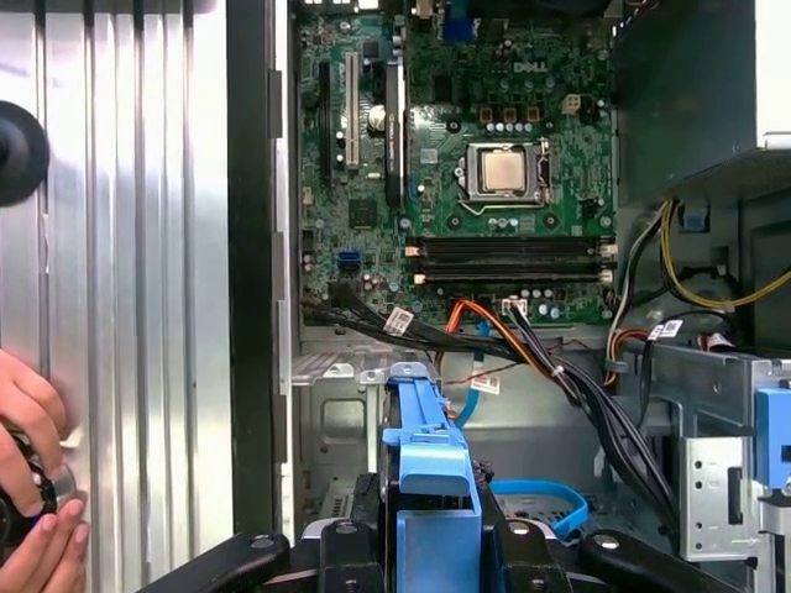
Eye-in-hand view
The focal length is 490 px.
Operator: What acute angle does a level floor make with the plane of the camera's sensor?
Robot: 1°
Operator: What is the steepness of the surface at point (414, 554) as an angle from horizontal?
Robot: 6°
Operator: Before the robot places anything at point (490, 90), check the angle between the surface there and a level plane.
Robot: 3°
